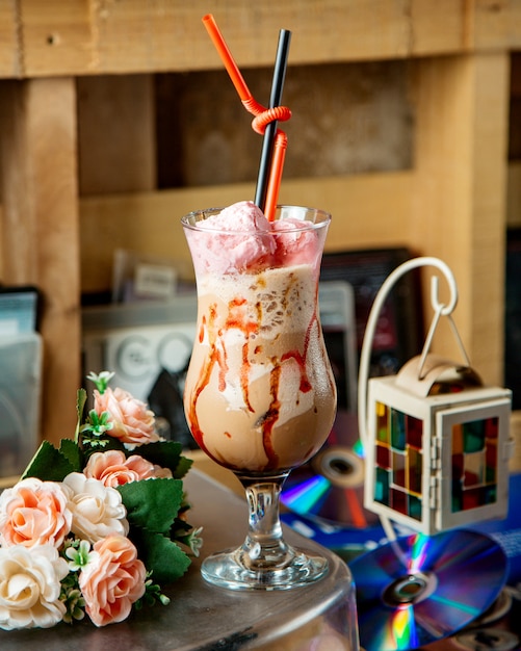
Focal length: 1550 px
[request] check: width of the white decorative lantern @ (x=432, y=431) < 0.15m?
[reply] yes
[request] How wide must the gripper open to fit around the iced coffee drink @ (x=260, y=373)? Round it.
[reply] about 0.08m
[request] Could you estimate how far the iced coffee drink @ (x=260, y=373) is from the camera? Round it.
[reply] about 0.81m
[request] The iced coffee drink @ (x=260, y=373), length end to end? Round it.
[reply] about 0.20m
[request] How far is the black straw @ (x=271, y=125) from me, looking through this camera? Round it.
[reply] about 0.84m
[request] Which is at a greater distance from the camera, the white decorative lantern @ (x=432, y=431) or the iridescent dvd disc @ (x=332, y=482)?
[reply] the iridescent dvd disc
[request] How long is it, the white decorative lantern @ (x=432, y=431)? Round it.
[reply] about 0.17m
